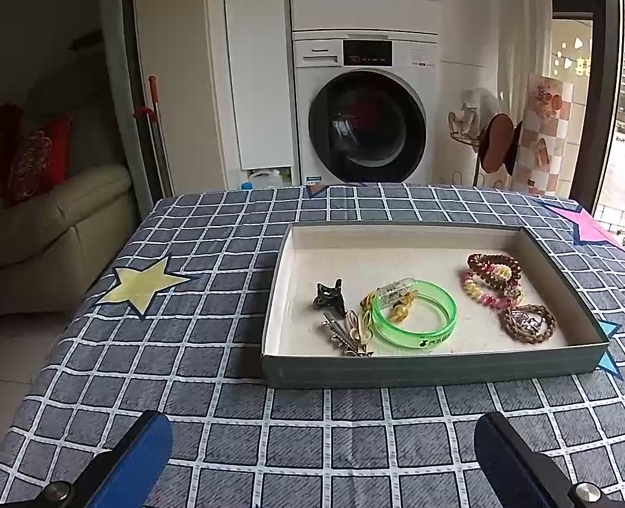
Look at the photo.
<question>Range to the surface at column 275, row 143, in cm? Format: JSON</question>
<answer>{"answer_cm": 154.9}</answer>
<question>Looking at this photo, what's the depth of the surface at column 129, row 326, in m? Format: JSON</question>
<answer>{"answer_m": 0.333}</answer>
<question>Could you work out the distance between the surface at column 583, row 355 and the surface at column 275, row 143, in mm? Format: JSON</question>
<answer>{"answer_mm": 1483}</answer>
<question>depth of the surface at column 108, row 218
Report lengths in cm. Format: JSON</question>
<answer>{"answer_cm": 116.8}</answer>
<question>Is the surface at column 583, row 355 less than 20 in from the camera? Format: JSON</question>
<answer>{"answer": true}</answer>
